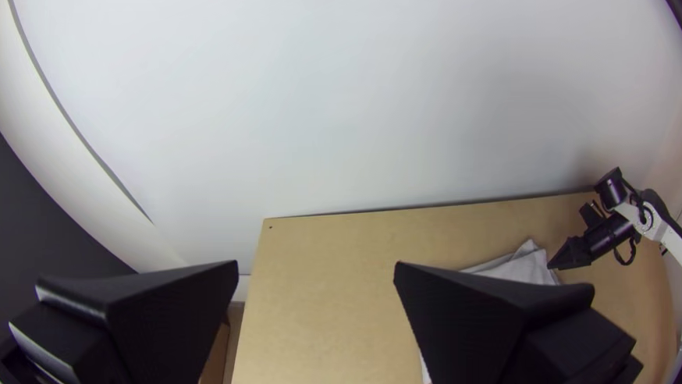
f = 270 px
Could you estimate how far the spot at (285,317) is from the camera?
(A) 16.6 cm
(B) 28.1 cm
(C) 47.5 cm
=> C
What distance is the spot at (438,42) from the camera at?
(A) 15.6 cm
(B) 22.8 cm
(C) 33.4 cm
=> C
What's the range from the camera to the spot at (156,58)?
(A) 32.8 cm
(B) 54.2 cm
=> A
Length of the straight line joining the spot at (156,58) and the spot at (285,317)?
(A) 52.8 cm
(B) 25.2 cm
=> A
camera to the spot at (146,230) longer than camera to the spot at (273,133)?
(A) Yes
(B) No
=> A
